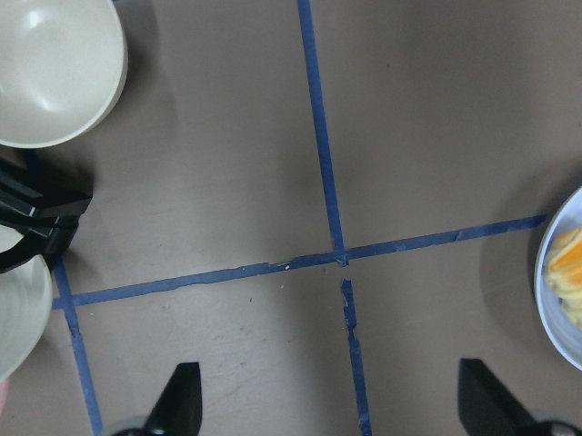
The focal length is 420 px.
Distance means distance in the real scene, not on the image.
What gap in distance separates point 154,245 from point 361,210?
178 millimetres

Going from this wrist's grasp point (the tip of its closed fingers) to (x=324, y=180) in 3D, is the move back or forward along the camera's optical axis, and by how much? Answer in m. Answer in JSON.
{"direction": "forward", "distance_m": 0.194}

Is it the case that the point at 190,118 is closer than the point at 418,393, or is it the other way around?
the point at 190,118

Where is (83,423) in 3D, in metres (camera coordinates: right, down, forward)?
(-0.188, 0.183, 0.371)

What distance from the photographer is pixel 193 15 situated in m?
0.330

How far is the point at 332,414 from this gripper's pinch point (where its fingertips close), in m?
0.257

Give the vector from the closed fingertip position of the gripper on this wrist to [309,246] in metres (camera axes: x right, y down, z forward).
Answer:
(0.001, -0.033, 0.201)

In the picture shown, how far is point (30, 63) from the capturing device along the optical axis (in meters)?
0.322

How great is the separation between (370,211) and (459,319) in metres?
0.130

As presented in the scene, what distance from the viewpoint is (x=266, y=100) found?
0.342 metres

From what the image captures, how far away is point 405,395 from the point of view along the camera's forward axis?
386mm

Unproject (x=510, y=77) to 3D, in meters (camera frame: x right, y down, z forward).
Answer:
(0.181, -0.117, 0.352)

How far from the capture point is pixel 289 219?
35.7 cm

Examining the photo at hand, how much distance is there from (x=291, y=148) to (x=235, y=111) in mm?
54

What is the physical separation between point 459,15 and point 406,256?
20.4 cm

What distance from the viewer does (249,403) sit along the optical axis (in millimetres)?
378

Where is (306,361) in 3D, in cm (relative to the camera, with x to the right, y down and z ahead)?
(1.0, 12.9, 37.6)

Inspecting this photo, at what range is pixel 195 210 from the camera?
351mm

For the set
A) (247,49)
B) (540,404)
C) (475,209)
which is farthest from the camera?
(540,404)

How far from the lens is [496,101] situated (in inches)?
13.94

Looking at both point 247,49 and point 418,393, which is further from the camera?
point 418,393

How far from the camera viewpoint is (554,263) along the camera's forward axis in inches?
14.33

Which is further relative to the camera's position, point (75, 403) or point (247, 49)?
point (75, 403)

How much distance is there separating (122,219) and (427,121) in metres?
0.268

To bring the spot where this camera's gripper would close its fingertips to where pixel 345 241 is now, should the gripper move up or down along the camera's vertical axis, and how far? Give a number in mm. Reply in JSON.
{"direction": "up", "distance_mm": 38}

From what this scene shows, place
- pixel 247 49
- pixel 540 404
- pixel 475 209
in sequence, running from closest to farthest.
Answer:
pixel 247 49, pixel 475 209, pixel 540 404

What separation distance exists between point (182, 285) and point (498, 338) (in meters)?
0.289
